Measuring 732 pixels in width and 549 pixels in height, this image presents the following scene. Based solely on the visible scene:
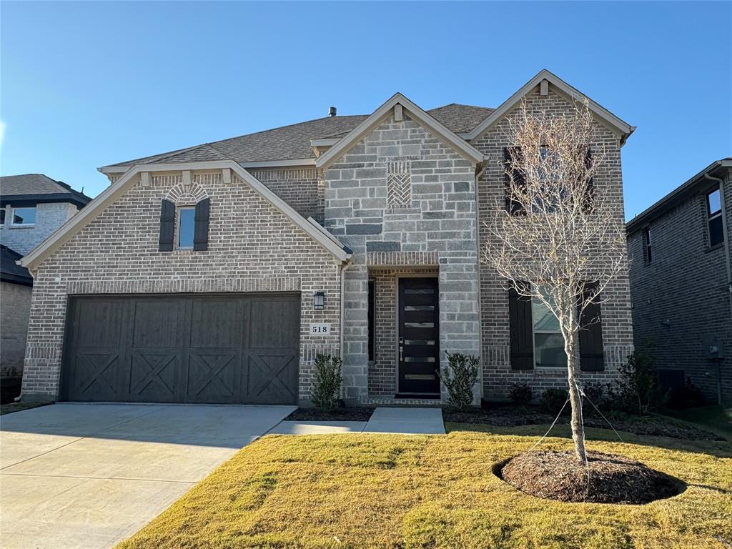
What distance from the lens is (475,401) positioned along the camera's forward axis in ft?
32.2

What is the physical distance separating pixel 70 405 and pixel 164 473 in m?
5.70

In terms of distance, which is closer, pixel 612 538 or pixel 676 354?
pixel 612 538

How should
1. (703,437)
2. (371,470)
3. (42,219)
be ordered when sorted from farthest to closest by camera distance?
(42,219)
(703,437)
(371,470)

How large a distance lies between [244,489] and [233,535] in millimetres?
1029

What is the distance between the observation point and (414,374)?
11148mm

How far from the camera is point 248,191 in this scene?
35.1ft

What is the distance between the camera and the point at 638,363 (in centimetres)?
973

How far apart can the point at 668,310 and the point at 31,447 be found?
50.9ft

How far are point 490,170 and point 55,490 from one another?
10.1 metres

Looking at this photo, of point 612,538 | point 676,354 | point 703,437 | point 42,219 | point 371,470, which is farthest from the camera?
point 42,219

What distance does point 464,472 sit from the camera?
5645mm

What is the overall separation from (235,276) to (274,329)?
1383 millimetres

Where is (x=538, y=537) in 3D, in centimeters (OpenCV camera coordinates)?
(142, 216, 407)

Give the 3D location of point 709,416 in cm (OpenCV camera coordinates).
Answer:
(734, 303, 1059)

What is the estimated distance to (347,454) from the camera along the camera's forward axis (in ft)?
20.7

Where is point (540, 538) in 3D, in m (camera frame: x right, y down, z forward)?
(1.43, 2.16, 4.05)

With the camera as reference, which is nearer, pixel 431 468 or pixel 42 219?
pixel 431 468

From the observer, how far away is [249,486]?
5246 mm

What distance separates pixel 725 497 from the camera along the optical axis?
4891 mm

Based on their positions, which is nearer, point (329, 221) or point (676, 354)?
point (329, 221)

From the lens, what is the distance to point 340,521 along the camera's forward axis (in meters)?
4.41

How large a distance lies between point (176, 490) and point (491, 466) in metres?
3.57
